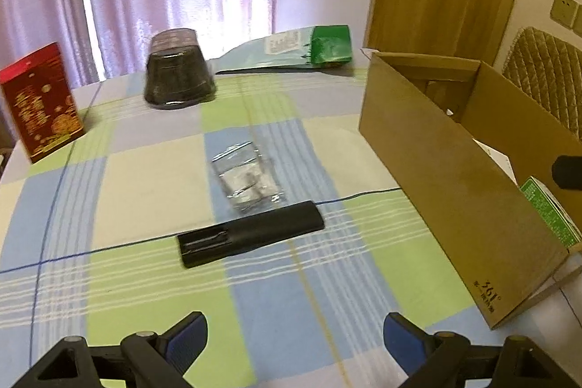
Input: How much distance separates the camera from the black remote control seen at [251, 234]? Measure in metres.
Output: About 0.328 metres
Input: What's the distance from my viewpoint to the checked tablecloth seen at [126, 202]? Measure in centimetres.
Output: About 35.8 centimetres
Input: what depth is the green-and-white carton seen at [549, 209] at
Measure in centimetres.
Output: About 29.2 centimetres
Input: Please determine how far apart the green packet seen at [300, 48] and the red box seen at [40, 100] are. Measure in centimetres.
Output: About 46.2 centimetres
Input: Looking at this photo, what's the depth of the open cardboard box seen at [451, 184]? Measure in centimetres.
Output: About 30.1 centimetres
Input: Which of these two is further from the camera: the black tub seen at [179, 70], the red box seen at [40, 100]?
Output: The black tub
